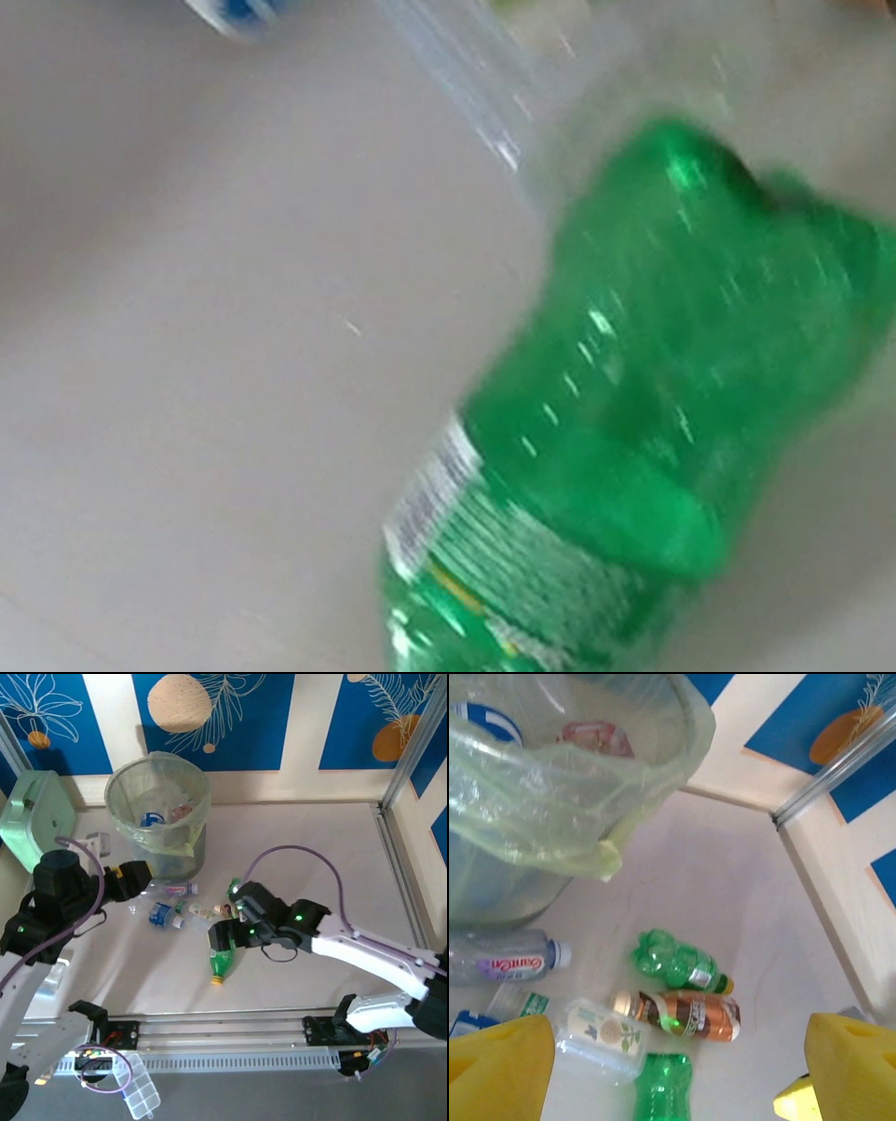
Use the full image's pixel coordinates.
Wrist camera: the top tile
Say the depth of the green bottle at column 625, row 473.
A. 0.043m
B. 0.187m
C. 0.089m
B
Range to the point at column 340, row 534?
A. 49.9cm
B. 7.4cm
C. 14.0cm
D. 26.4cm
D
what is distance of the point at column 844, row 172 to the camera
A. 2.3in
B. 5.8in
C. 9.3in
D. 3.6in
C
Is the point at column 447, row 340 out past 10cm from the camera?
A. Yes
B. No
A
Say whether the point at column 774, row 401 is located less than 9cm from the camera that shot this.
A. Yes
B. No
B
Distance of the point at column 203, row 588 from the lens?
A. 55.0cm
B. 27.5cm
B
